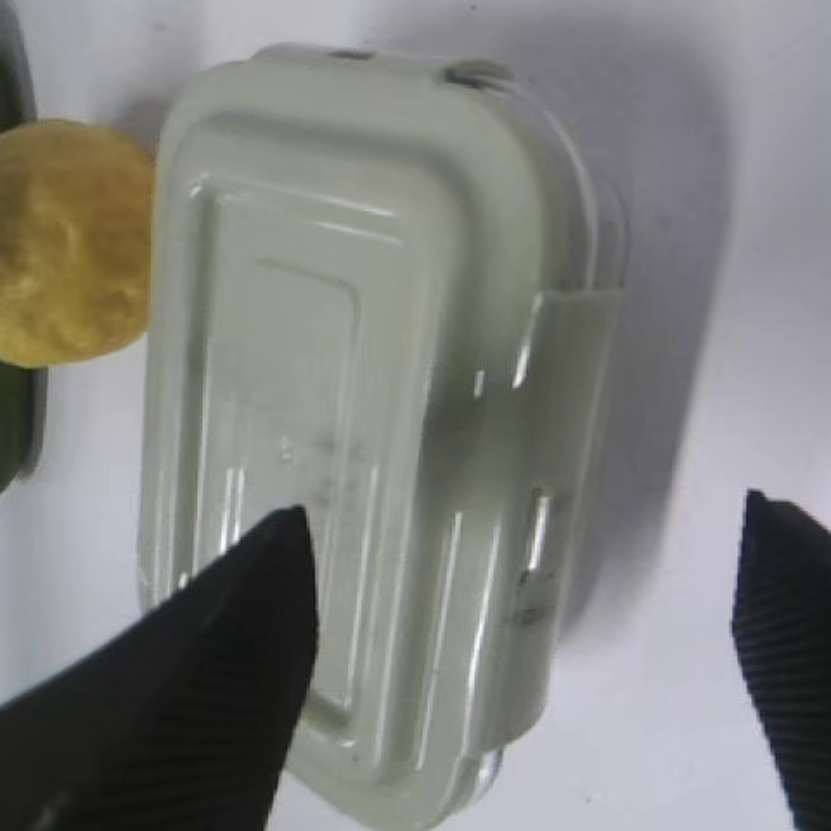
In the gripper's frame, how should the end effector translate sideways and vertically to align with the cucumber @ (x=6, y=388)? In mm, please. Go 191 mm left and 61 mm down.
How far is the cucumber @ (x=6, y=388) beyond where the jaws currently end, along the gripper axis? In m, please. That'd be 0.20 m.
